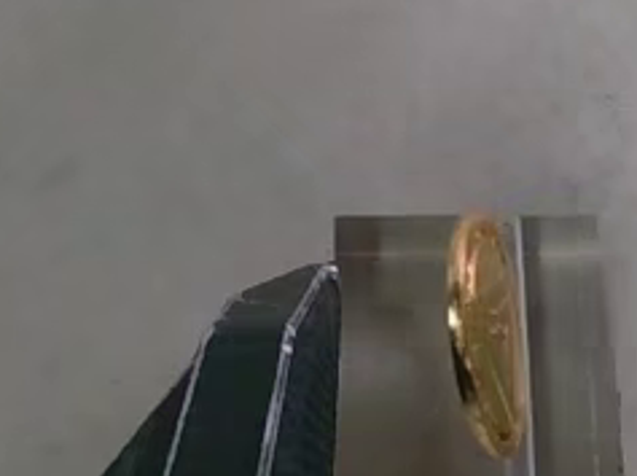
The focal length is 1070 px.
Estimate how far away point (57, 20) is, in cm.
13.6
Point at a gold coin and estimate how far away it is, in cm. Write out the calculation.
Position in the image: (487, 332)
Opposite edges: (475, 215), (499, 459)
Apparent span = sqrt((499 - 475)^2 + (459 - 215)^2) = 245 px
Real span: about 2.5 cm
Distance from the camera = focal length * real span / apparent span = 1070 * 2.5 / 245 = 10.9 cm
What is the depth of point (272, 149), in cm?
13.1
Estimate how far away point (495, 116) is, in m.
0.13
